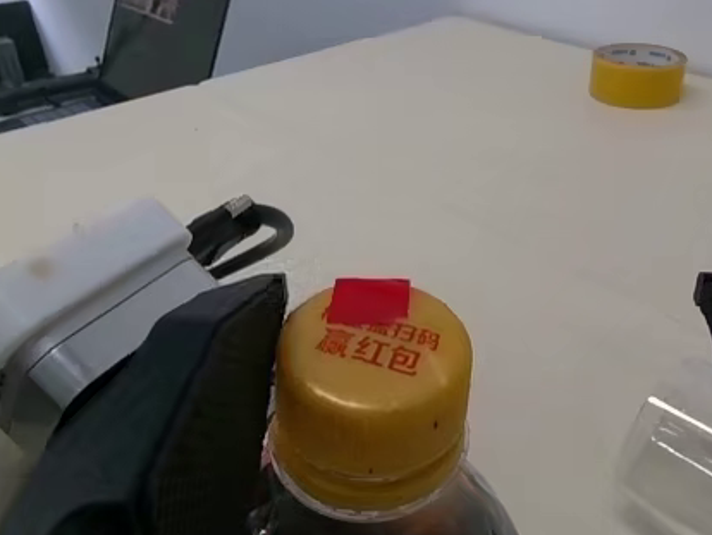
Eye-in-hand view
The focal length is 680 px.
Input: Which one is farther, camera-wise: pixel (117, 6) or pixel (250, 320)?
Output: pixel (117, 6)
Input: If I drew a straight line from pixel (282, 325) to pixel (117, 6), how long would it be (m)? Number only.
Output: 1.026
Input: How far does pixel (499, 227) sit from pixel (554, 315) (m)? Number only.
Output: 0.093
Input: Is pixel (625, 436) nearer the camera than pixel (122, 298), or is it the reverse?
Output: pixel (122, 298)
